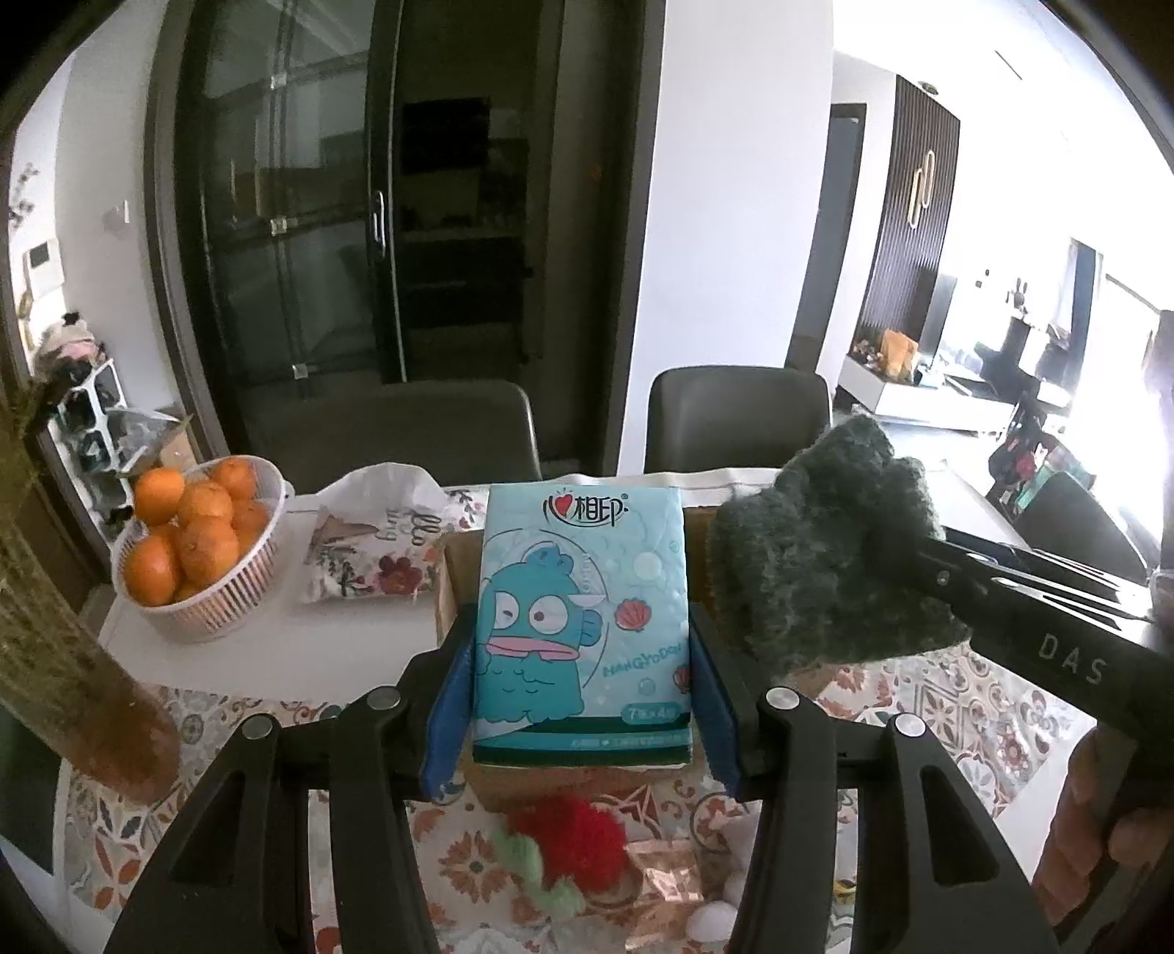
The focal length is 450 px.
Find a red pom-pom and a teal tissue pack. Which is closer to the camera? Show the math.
Red pom-pom: pixel (577, 830), depth ≈ 21.9 cm
Teal tissue pack: pixel (580, 624), depth ≈ 10.1 cm
Depths: 10.1 < 21.9
Answer: teal tissue pack
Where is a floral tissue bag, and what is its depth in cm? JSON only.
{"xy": [375, 551], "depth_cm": 39.6}
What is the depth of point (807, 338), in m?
2.793
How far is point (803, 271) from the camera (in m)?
1.260
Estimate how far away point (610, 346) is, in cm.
139.6
